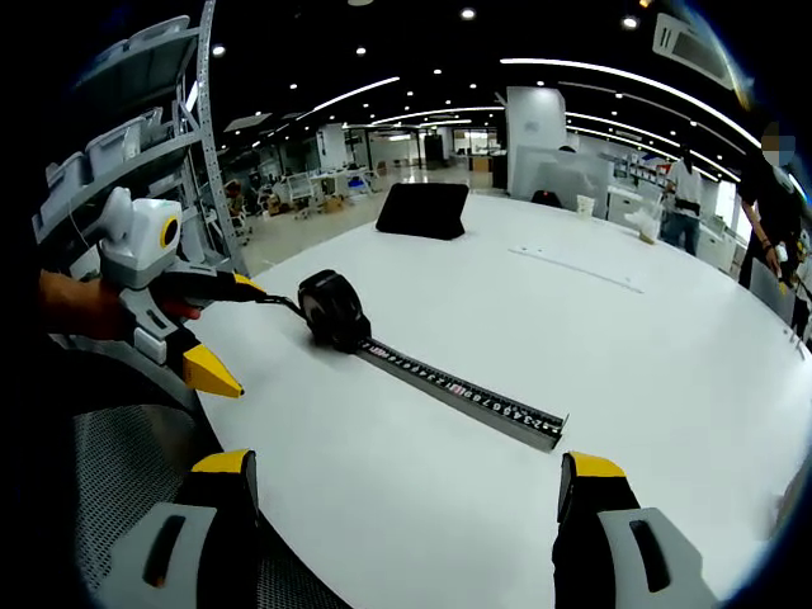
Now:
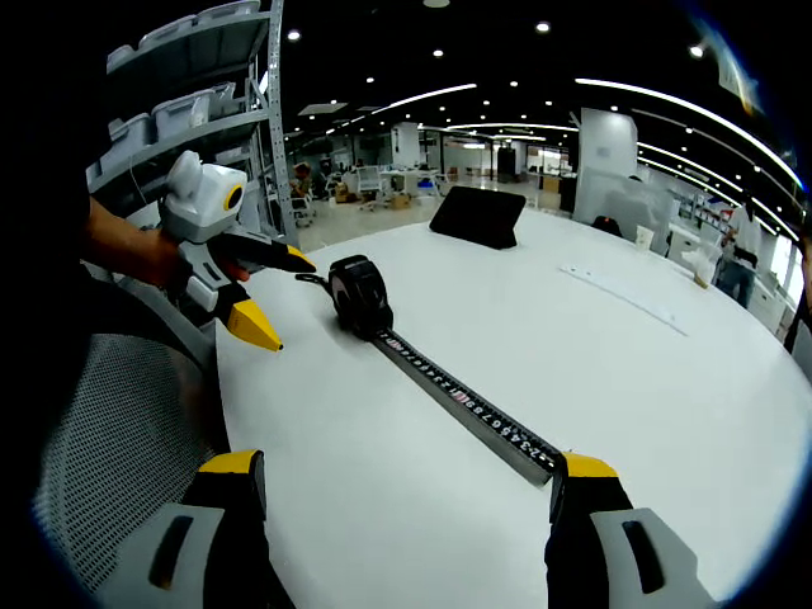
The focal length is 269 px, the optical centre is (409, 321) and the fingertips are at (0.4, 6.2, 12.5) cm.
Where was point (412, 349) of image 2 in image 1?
[398, 353]
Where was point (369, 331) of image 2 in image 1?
[351, 343]
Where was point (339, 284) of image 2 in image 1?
[312, 302]
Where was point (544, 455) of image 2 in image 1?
[546, 424]
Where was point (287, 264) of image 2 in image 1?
[237, 294]
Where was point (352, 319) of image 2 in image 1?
[329, 334]
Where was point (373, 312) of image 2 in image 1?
[351, 324]
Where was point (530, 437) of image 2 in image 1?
[530, 411]
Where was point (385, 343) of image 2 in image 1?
[368, 352]
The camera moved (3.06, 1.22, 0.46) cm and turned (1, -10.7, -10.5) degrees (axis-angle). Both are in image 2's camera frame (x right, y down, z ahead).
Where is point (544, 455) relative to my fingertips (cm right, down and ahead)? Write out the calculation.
In image 1: (546, 424)
Lens distortion: noticeable, but triangulation still works here
With the camera's turn undone = (546, 424) rotated by (-1, 10.7, 10.5) degrees = (592, 473)
Shift in x = 592 - 544 = 48 px
Pixels from centre = 592 - 409 = 183 px
Depth = (focal length * move right - pixels from centre * move ahead) / shift = (269 * 3.06 - 183 * 0.46) / 48 = (823.14 - 84.18) / 48 = 738.96 / 48 = 15.4 cm
Right of the camera ~ 9.4 cm
Down from the camera ~ 9.4 cm
Offset = (right, down, depth) - fingertips = (9.4, 9.4, 15.4) - (0.4, 6.2, 12.5) = (9.0, 3.2, 2.9) cm
Between the fingers? no
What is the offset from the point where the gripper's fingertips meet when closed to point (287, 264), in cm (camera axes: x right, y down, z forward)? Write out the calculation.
In image 1: (237, 294)
Lens distortion: too large to triangulate
Depth by eye ~ 28.6 cm
Right of the camera ~ -14.3 cm
Down from the camera ~ -6.7 cm
Offset = (right, down, depth) - fingertips = (-14.3, -6.7, 28.6) - (0.4, 6.2, 12.5) = (-14.7, -12.9, 16.1) cm
Between the fingers? no
